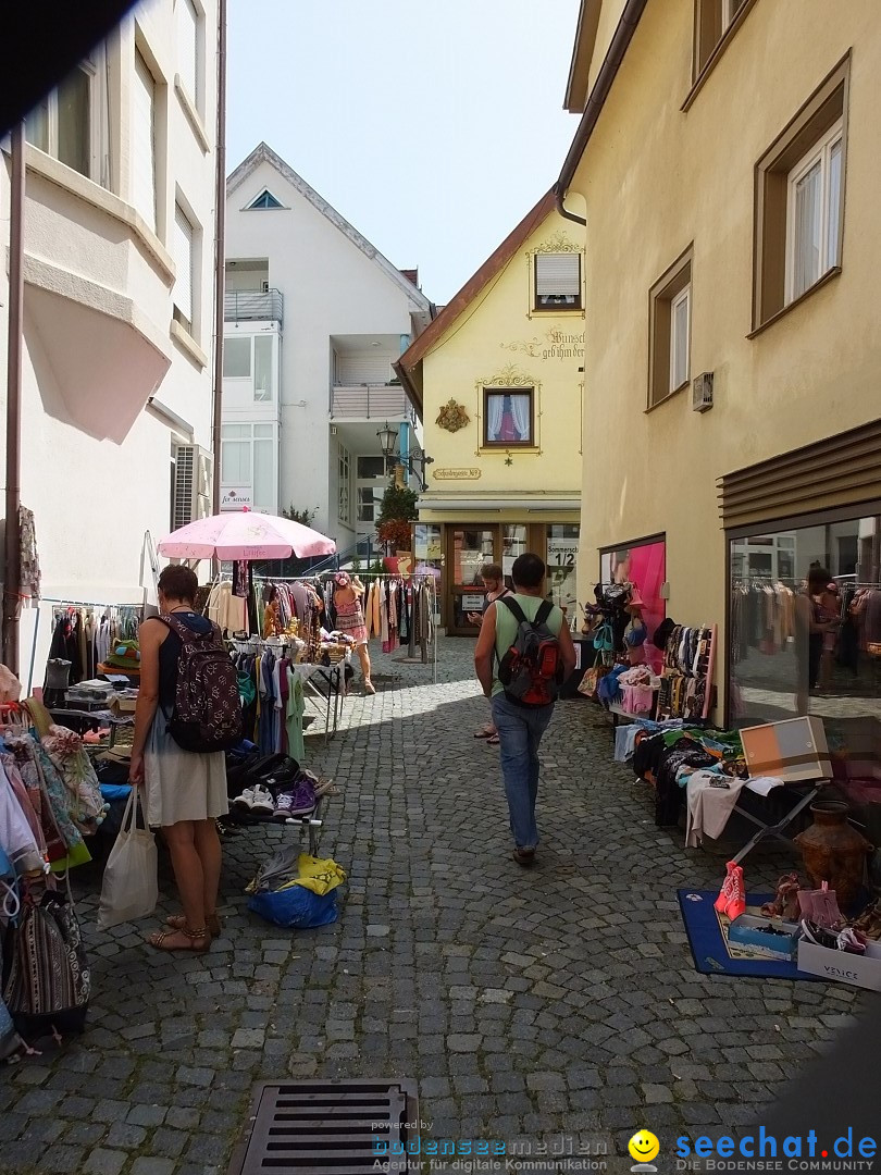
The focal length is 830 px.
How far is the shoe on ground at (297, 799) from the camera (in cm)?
497.7
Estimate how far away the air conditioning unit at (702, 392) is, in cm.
733.6
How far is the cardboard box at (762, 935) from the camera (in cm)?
407.8
